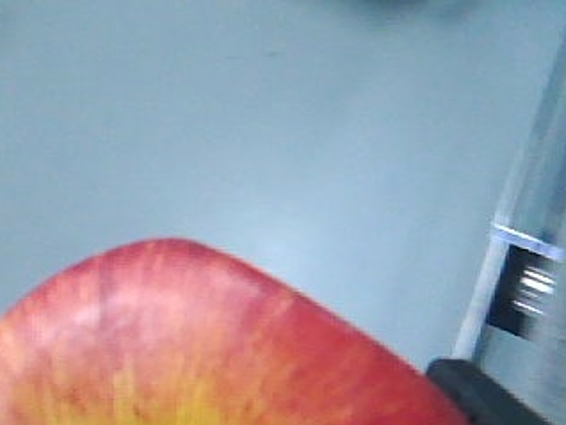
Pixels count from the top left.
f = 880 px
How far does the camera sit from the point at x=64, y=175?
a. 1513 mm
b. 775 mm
a. 1513 mm

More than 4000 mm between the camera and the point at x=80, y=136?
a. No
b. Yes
a. No

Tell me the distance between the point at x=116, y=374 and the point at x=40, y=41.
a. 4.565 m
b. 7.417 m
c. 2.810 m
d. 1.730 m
d. 1.730 m

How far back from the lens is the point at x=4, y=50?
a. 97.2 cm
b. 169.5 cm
b. 169.5 cm

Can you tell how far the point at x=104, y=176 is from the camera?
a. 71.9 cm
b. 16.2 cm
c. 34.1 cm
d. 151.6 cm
d. 151.6 cm

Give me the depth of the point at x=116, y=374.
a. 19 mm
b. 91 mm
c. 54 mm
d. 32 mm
b. 91 mm

